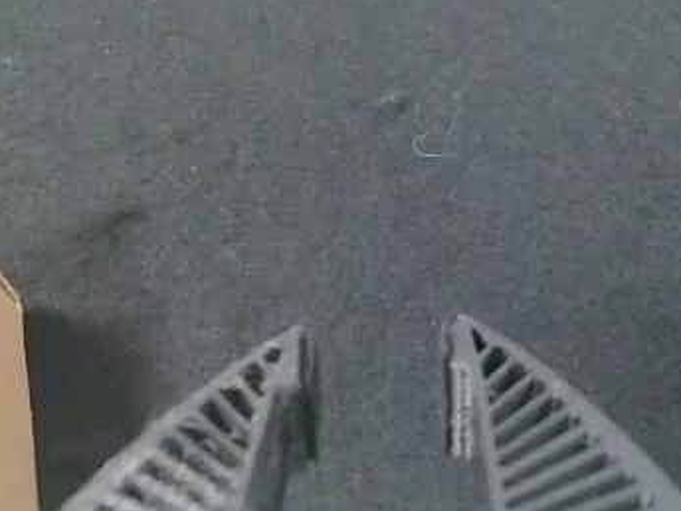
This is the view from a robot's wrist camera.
the spot at pixel (339, 399) observed depth: 9 inches
the spot at pixel (367, 60) observed depth: 11 inches
the spot at pixel (387, 274) observed depth: 10 inches
the spot at pixel (598, 155) observed depth: 10 inches
the spot at pixel (476, 244) observed depth: 10 inches
the spot at pixel (537, 145) observed depth: 10 inches
